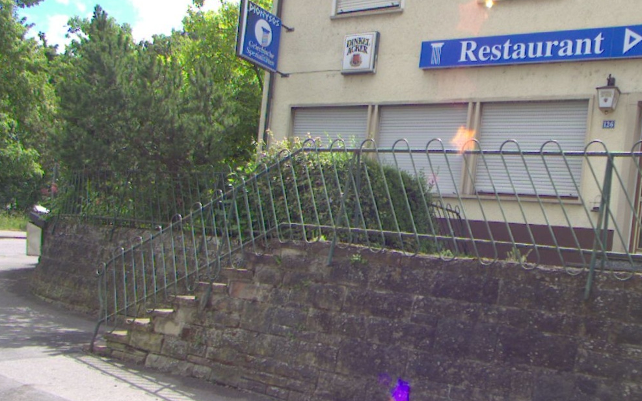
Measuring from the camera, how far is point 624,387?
13.5 ft

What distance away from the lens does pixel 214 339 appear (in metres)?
6.42

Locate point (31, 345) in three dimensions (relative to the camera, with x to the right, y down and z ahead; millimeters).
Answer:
(-3154, 1562, 7417)

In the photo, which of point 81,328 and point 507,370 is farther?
point 81,328

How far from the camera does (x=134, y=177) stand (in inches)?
411

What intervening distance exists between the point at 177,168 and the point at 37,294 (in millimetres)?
3498

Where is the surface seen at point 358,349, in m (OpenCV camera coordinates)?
(0.32, 1.23, 5.40)

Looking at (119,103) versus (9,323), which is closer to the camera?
(9,323)

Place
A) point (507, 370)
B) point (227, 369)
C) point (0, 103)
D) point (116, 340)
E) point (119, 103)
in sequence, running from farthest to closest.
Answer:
point (0, 103) → point (119, 103) → point (116, 340) → point (227, 369) → point (507, 370)

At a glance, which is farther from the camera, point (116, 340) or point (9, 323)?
point (9, 323)

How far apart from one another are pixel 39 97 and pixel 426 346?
90.7ft

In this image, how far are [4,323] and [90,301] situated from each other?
1.49 meters

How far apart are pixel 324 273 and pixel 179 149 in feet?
13.2

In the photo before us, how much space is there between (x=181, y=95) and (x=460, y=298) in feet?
20.5

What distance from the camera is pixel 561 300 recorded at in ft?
14.9

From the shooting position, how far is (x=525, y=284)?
4747 mm

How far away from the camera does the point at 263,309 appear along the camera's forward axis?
6.20 m

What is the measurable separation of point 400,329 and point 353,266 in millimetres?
775

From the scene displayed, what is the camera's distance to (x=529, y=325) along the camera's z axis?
4.62m

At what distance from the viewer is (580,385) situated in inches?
168

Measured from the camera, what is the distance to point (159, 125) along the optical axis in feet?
30.9

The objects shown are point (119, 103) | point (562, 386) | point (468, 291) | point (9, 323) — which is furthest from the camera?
point (119, 103)

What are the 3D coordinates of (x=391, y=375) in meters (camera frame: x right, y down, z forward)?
(0.58, 1.40, 5.18)
